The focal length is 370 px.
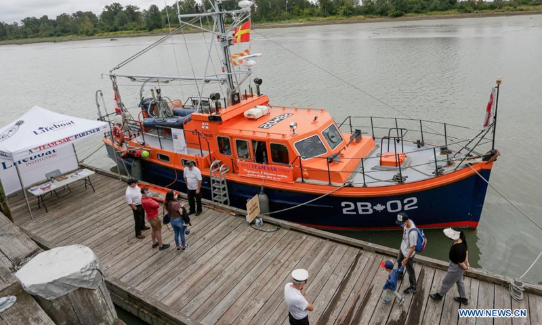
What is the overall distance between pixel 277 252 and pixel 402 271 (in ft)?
7.74

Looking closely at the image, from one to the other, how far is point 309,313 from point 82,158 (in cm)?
1445

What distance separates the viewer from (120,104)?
39.9ft

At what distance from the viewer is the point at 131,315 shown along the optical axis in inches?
270

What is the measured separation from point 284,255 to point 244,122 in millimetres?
3972

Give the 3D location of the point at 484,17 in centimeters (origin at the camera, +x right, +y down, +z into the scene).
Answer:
(3069, -2087, 5244)

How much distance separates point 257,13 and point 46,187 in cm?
6856

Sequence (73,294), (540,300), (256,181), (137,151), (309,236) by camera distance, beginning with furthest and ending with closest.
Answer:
(137,151), (256,181), (309,236), (540,300), (73,294)

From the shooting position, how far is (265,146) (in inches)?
348

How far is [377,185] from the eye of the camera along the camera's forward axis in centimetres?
809

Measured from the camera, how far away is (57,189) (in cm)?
1068

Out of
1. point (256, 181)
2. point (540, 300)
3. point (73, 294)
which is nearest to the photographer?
point (73, 294)

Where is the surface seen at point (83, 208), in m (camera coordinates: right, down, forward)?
(-4.83, 1.20, 9.42)

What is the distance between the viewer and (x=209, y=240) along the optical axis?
302 inches

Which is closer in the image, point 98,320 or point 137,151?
point 98,320

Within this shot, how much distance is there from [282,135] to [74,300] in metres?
7.09

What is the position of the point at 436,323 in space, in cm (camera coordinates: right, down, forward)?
(238, 231, 525)

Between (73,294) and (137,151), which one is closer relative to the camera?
(73,294)

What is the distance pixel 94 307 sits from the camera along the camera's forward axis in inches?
73.1

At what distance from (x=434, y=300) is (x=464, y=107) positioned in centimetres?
1472

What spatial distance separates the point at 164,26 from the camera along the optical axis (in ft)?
218

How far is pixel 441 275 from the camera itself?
609 centimetres

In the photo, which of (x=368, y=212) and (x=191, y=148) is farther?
(x=191, y=148)
